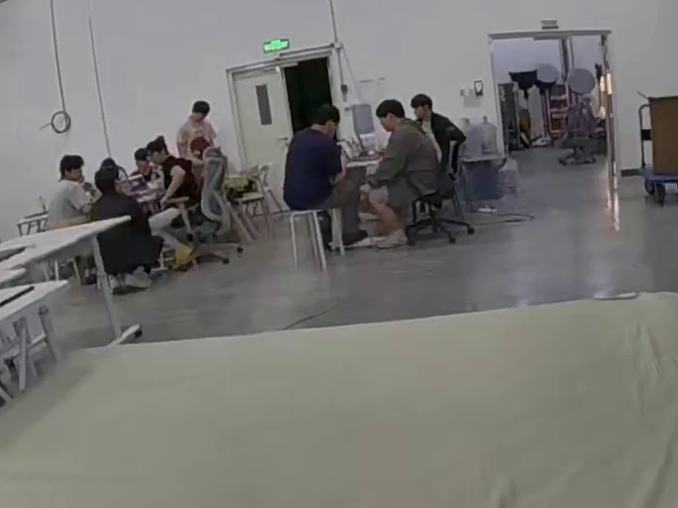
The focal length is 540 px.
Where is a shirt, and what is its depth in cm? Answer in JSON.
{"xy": [313, 160], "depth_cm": 403.9}
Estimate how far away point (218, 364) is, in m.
1.411
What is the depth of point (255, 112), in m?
6.817
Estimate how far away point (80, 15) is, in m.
6.281
